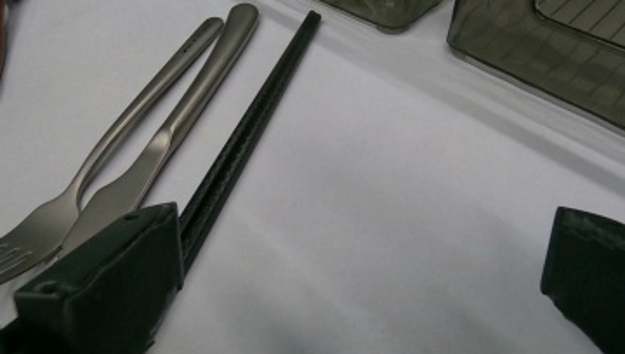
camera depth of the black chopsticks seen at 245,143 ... 16.3 cm.
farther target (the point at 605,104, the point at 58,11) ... The point at 58,11.
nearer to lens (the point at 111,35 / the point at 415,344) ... The point at 415,344.
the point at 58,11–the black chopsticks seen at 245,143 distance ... 19.1 cm.
